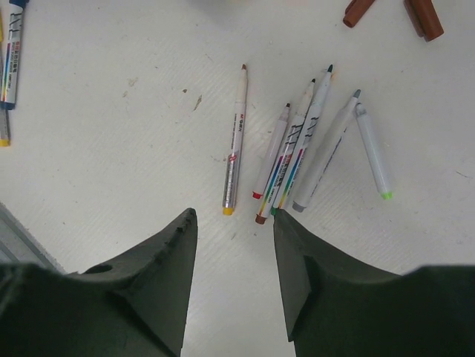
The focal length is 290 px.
Relative to my fingertips, how far to the side is the white pen at (x=327, y=149)?
A) left by 8 cm
B) right by 8 cm
B
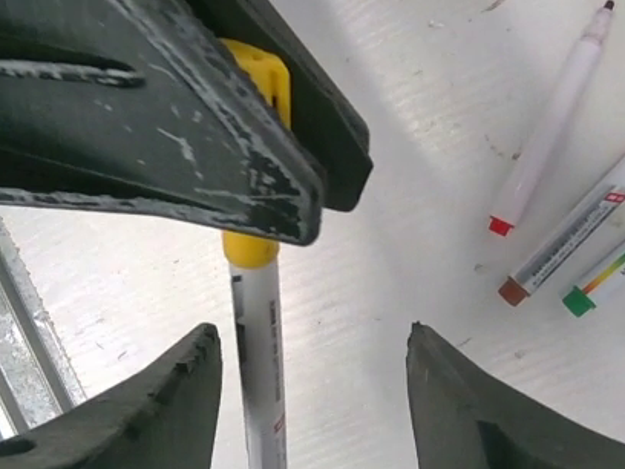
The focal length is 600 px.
Relative to my fingertips, how far to the side is the red cap at (x=497, y=226)?
A) right by 7 cm
B) left by 7 cm
A
